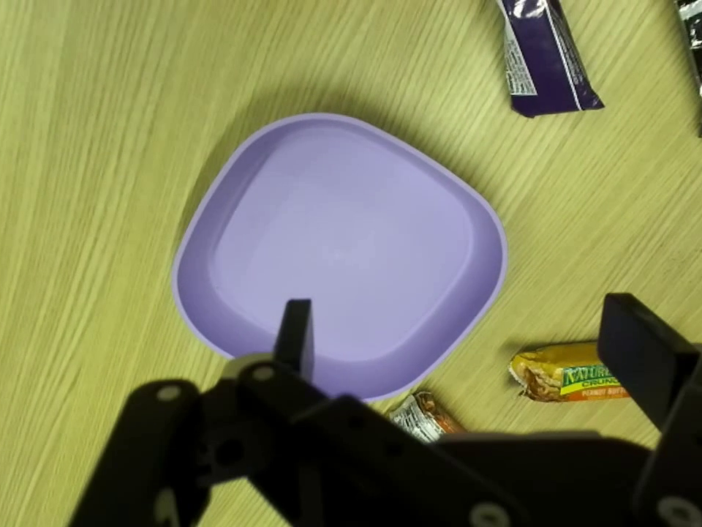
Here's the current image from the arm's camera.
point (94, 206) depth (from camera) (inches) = 13.2
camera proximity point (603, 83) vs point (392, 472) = point (392, 472)
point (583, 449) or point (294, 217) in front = point (583, 449)
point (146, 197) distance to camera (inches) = 13.1
